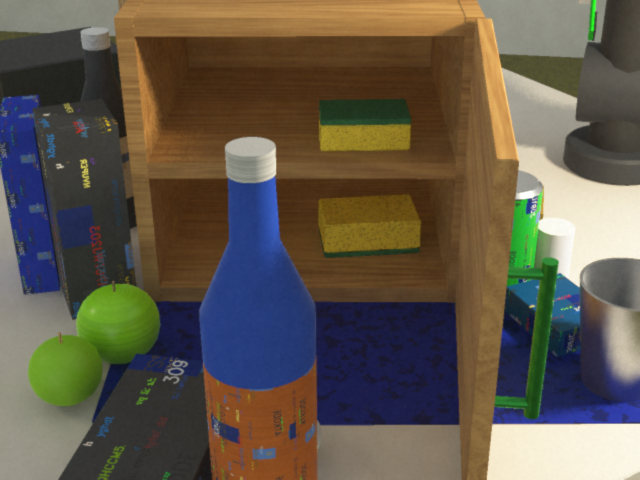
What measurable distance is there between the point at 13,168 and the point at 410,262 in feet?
1.363

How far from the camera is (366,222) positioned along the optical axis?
39.61 inches

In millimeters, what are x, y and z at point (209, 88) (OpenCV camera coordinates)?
(-127, -174, 1086)

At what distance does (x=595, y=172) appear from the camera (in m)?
1.216

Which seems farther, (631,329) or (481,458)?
(631,329)

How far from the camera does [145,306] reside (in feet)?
2.820

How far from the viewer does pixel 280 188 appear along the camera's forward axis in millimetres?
1174

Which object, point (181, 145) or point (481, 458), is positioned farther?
point (181, 145)

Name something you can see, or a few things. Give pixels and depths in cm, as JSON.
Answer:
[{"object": "bottle", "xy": [258, 336], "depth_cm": 58.6}, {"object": "box", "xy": [85, 197], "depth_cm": 89.4}]

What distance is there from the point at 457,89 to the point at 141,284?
389mm

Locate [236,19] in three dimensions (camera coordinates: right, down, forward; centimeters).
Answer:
(-7.4, -19.4, 83.5)

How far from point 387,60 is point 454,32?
0.313 meters

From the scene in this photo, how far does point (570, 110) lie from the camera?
1.452 m

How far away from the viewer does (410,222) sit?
3.309ft

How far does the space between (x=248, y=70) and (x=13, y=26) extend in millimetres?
3703

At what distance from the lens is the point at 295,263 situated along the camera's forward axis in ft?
3.314

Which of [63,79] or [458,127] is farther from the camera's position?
[63,79]

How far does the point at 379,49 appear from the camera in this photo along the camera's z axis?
1.140m
